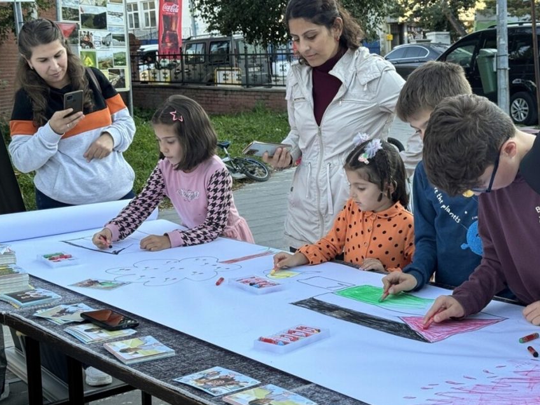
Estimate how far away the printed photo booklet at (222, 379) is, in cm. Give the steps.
Endpoints: (173, 380), (260, 383)
True size ≈ 17.8 cm
Apparent size = √((260 - 173)² + (383 - 380)²) = 87 px
Focal length ≈ 770 px
Depth = focal length · true size / apparent size = 770 · 17.8 / 87 = 157.5 cm
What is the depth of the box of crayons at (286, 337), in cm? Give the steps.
Endpoints: (256, 349), (323, 329)
True size ≈ 16.4 cm
Apparent size = √((323 - 256)² + (349 - 329)²) = 70 px
Depth = focal length · true size / apparent size = 770 · 16.4 / 70 = 180.4 cm
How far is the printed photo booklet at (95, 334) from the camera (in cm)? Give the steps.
Endpoints: (64, 331), (136, 331)
True size ≈ 18.3 cm
Apparent size = 136 - 64 = 72 px
Depth = focal length · true size / apparent size = 770 · 18.3 / 72 = 195.7 cm
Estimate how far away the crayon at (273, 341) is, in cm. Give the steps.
Endpoints: (258, 338), (285, 343)
True size ≈ 6.3 cm
Apparent size = √((285 - 258)² + (343 - 338)²) = 27 px
Depth = focal length · true size / apparent size = 770 · 6.3 / 27 = 179.7 cm
